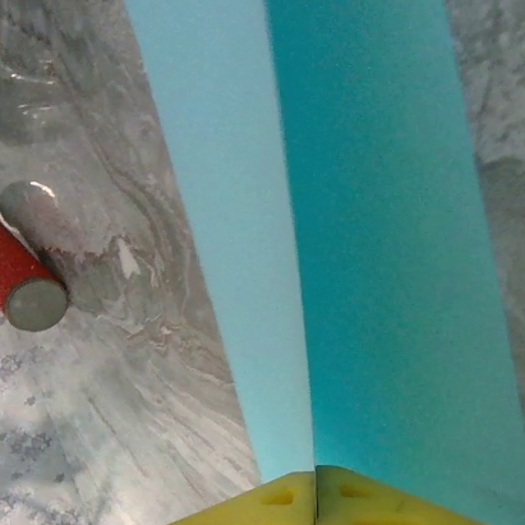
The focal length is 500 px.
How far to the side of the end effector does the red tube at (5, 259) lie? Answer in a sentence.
Laterally, the red tube at (5, 259) lies away from the gripper tips by 8.3 inches to the left.
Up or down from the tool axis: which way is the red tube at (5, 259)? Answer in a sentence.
To aim directly at the red tube at (5, 259), the end effector must shift, in its own frame, down.
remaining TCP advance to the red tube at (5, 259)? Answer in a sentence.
Along the gripper's pointing direction, the red tube at (5, 259) lies ahead of the fingertips by 9.9 inches.
